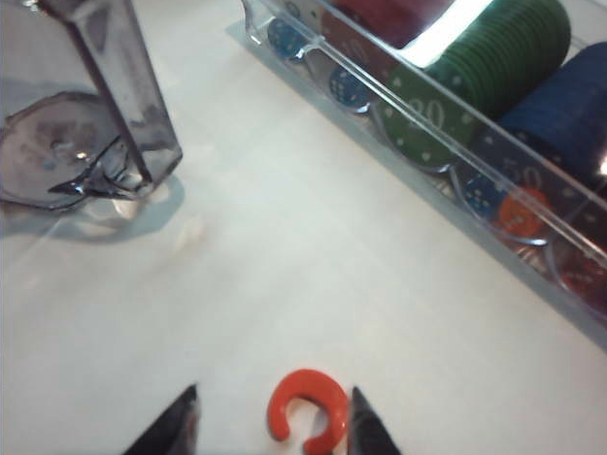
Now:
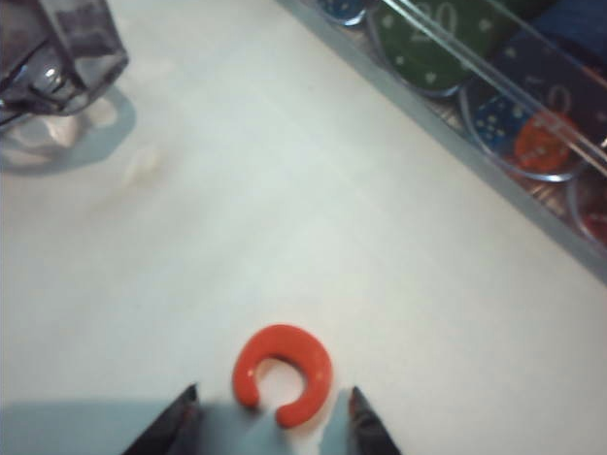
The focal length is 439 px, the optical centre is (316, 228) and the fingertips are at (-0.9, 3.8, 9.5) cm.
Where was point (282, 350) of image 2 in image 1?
[307, 391]
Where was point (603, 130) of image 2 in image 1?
[567, 206]
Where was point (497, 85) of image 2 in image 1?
[478, 168]
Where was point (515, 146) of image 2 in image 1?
[499, 214]
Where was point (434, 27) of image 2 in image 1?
[424, 121]
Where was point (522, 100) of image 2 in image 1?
[498, 180]
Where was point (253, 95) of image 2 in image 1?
[281, 172]
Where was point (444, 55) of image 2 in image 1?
[435, 141]
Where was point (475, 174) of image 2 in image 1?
[467, 236]
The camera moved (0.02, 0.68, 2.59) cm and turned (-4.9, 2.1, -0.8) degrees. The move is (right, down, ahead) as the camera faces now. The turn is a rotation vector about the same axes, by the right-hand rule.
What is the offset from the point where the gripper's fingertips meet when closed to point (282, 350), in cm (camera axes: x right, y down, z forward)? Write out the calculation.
Match in image 1: (307, 391)
Lens distortion: small
Without the rotation = (307, 391) rotated by (4.9, -2.1, 0.8) degrees = (289, 349)
Disparity in x = 289 - 282 = 7 px, too small to triangulate
Depth by eye ≈ 11.1 cm
Right of the camera = (x - centre x) * depth / focal length = (282 - 316) * 11.1 / 439 = -0.9 cm
Down from the camera = (y - centre y) * depth / focal length = (350 - 228) * 11.1 / 439 = 3.1 cm
From the fingertips = (right, down, depth) - fingertips = (-0.9, 3.1, 11.1) - (-0.9, 3.8, 9.5) = (0.0, -0.7, 1.6) cm
Would closing now pinch that exact spot? no
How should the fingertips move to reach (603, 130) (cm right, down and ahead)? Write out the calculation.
Match in image 1: (567, 206)
Lens distortion: small
Without the rotation = (567, 206) rotated by (4.9, -2.1, 0.8) degrees = (548, 172)
Disparity in x = 548 - 603 = -55 px
Pixels from centre = 548 - 316 = 232 px
Depth = (focal length * move right - pixels from centre * move ahead) / disparity = (439 * 0.02 - 232 * 2.59) / (-55) = (8.78 - 600.88) / (-55) = -592.1 / (-55) = 10.8 cm
Right of the camera = (x - centre x) * depth / focal length = (603 - 316) * 10.8 / 439 = 7.1 cm
Down from the camera = (y - centre y) * depth / focal length = (130 - 228) * 10.8 / 439 = -2.4 cm
From the fingertips = (right, down, depth) - fingertips = (7.1, -2.4, 10.8) - (-0.9, 3.8, 9.5) = (8.0, -6.2, 1.3) cm
Would closing now pinch that exact spot? no
